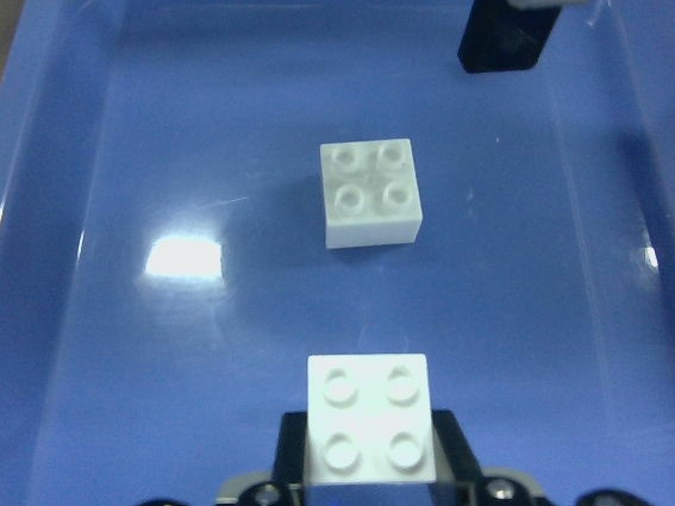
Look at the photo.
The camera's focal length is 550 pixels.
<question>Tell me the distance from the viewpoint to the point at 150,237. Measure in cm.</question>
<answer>20.1</answer>
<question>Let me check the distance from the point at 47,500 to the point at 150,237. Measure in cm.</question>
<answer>9.0</answer>
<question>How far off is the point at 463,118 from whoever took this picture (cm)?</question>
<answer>22.4</answer>
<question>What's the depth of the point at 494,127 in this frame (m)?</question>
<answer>0.223</answer>
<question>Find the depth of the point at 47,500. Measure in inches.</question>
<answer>6.6</answer>
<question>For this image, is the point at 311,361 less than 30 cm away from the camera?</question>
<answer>yes</answer>
